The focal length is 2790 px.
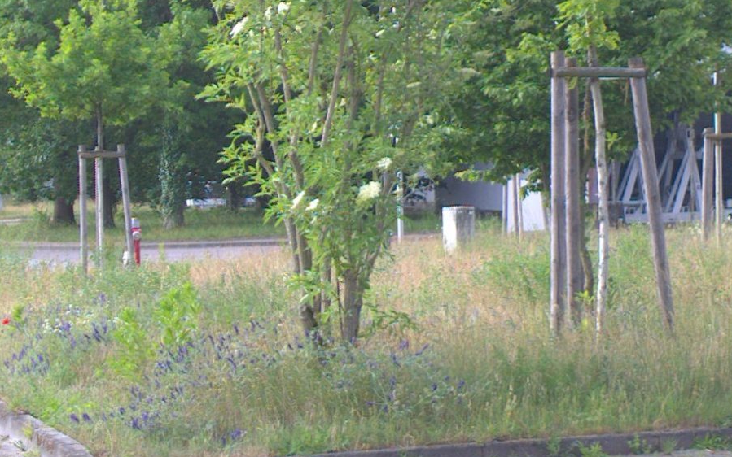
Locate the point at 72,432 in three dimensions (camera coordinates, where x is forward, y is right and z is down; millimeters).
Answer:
(16407, -1730, 1195)

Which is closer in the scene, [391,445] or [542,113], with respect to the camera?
[391,445]

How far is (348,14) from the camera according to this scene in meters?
15.6

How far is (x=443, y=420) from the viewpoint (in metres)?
15.5

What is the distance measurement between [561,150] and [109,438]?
6.82m

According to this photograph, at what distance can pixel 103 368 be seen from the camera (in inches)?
745

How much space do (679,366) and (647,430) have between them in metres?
0.92

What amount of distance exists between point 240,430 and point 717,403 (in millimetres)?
2742

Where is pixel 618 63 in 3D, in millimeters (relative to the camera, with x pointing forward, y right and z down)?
(17987, 1617, -1048)

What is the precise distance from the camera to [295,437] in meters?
15.1

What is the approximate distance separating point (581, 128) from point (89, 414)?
371 centimetres

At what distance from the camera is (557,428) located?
50.4 feet

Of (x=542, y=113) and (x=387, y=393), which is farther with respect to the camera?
(x=542, y=113)

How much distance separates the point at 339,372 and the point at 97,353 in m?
3.39

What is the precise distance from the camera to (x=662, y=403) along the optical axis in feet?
52.0

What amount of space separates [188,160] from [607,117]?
58.3 m

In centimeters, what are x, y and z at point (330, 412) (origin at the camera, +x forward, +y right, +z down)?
(1554, -19, 102)

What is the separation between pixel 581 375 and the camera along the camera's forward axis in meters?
16.2

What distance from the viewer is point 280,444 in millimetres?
15095

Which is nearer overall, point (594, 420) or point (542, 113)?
point (594, 420)

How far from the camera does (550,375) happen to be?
53.1 ft
